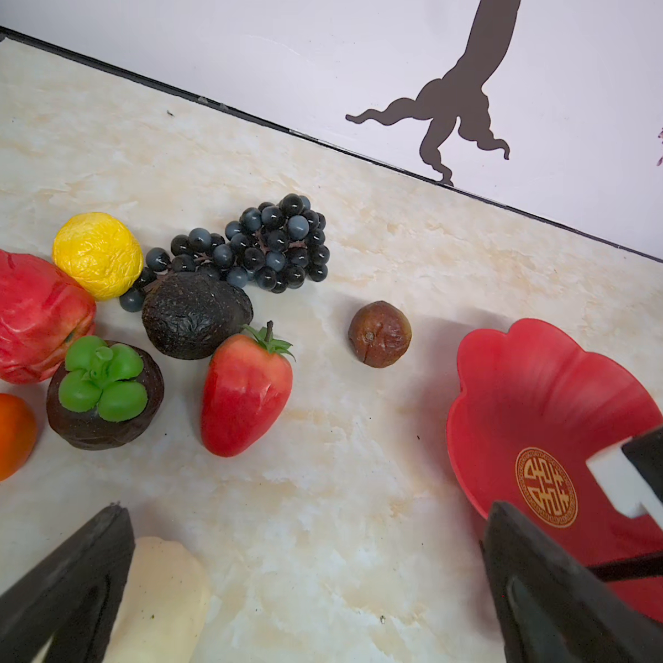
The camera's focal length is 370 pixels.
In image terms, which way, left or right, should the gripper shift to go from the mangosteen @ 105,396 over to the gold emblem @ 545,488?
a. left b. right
b
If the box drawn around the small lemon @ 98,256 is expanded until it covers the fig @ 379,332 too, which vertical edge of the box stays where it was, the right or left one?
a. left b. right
a
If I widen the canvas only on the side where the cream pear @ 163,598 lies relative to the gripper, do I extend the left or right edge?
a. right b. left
b
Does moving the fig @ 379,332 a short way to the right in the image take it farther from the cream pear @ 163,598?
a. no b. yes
b
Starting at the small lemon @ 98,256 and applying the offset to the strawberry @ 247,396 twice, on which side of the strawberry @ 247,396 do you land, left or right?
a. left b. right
b
